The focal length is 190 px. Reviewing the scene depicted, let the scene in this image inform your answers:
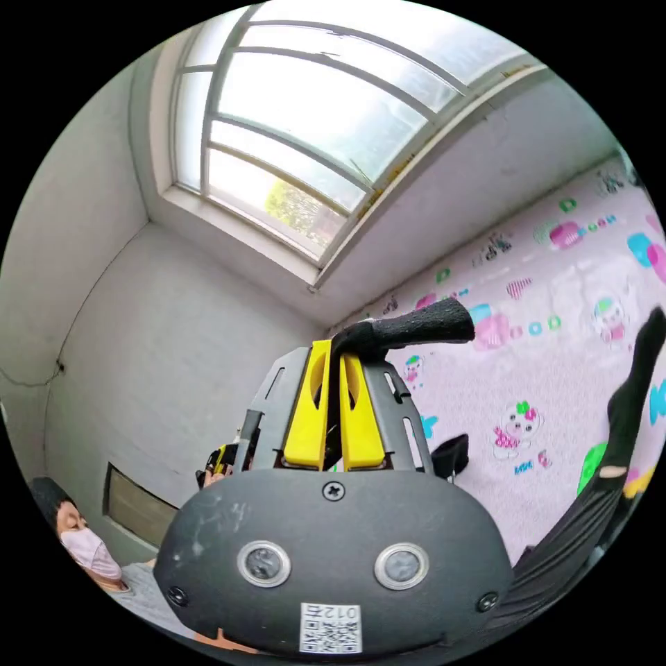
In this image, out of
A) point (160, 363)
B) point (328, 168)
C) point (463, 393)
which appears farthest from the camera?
point (160, 363)

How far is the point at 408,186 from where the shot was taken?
0.722 meters

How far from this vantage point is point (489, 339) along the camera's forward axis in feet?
1.882

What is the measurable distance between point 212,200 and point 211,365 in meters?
1.462

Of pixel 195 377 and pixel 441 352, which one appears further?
pixel 195 377

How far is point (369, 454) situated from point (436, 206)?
1.143 metres

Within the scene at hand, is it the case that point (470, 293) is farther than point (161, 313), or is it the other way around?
point (161, 313)

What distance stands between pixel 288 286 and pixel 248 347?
0.704 m

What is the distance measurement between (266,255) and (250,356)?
94.8 cm

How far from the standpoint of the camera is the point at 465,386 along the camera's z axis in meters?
0.591

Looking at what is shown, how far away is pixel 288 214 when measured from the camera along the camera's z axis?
4.522ft

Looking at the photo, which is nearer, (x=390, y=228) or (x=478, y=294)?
(x=478, y=294)

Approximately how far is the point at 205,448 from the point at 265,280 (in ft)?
5.617

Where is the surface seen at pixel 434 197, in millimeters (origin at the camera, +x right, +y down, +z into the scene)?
(508, -717, 738)

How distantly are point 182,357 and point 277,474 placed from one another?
191.9 cm

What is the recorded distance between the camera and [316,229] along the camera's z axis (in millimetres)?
1453

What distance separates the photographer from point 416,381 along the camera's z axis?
82.4cm

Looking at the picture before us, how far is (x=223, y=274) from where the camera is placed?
170.7cm

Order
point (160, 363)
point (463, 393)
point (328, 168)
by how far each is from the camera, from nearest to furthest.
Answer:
point (463, 393) → point (328, 168) → point (160, 363)

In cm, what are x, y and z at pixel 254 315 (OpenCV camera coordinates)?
(-78.8, -25.9, 185.7)

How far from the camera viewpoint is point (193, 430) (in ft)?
4.472

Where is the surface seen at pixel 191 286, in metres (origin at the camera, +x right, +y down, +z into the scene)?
(-1.352, -0.514, 1.519)

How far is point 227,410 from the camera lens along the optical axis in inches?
61.92
